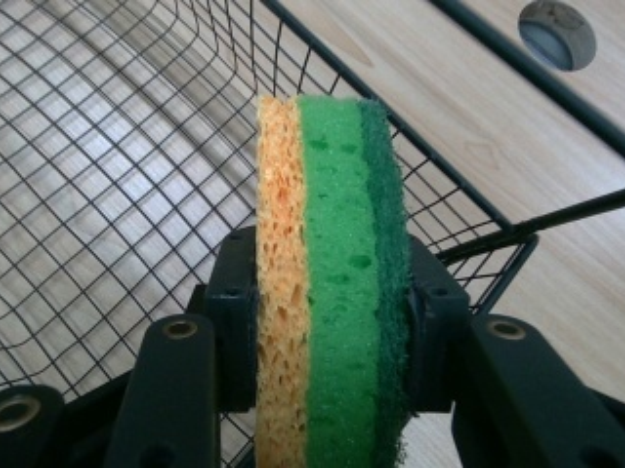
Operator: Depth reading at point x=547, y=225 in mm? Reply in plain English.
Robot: Point x=547, y=225 lies at roughly 114 mm from the camera.
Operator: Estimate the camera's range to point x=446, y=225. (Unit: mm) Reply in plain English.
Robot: Seen from the camera, point x=446, y=225 lies at a depth of 209 mm.
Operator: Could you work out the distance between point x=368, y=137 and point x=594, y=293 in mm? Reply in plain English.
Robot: The estimated distance from point x=594, y=293 to point x=368, y=137 is 188 mm.
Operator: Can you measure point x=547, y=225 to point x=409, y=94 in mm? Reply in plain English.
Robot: The real-world distance between point x=547, y=225 and point x=409, y=94 is approximately 130 mm.
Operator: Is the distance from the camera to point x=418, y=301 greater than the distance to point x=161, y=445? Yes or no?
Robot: Yes
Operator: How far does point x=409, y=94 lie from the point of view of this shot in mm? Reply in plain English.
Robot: Relative to the camera, point x=409, y=94 sits at a depth of 224 mm.
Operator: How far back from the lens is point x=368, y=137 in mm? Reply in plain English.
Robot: The z-distance from the camera to point x=368, y=137 is 85 mm.
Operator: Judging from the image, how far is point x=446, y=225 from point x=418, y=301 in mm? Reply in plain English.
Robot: The straight-line distance between point x=446, y=225 and point x=418, y=301 is 138 mm.
